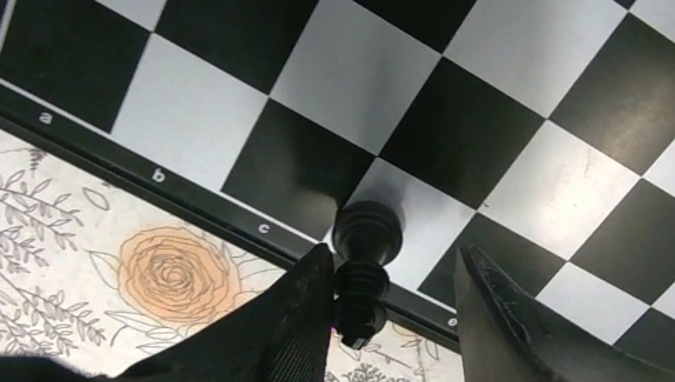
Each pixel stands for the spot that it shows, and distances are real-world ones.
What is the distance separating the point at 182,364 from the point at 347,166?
0.298 ft

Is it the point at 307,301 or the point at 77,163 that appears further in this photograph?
the point at 77,163

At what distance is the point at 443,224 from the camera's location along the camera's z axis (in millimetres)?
164

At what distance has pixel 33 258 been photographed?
0.677 feet

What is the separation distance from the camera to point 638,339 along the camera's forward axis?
0.577ft

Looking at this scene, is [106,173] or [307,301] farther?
[106,173]

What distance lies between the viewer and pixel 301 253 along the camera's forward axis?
0.17m

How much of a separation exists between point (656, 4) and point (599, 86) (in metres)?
0.02

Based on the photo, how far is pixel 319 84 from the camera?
150 millimetres

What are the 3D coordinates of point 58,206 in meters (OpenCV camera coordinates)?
(-0.087, 0.005, 0.196)

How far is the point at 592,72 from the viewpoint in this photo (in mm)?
140

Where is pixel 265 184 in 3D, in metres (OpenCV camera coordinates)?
(-0.019, -0.002, 0.165)

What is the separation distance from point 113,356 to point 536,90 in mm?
174

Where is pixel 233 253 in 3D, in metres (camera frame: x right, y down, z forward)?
(-0.033, 0.020, 0.197)

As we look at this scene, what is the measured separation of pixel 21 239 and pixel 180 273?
0.169ft

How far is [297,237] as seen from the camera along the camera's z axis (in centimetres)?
17.1

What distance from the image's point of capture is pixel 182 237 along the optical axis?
0.645 ft

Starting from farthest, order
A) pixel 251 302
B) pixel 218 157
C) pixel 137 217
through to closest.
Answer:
1. pixel 137 217
2. pixel 218 157
3. pixel 251 302

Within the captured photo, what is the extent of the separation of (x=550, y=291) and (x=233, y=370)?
0.12 metres

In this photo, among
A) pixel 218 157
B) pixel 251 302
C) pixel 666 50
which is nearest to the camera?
pixel 251 302

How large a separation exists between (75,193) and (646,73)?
168mm

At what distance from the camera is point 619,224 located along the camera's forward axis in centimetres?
15.8

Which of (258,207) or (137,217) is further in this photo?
(137,217)
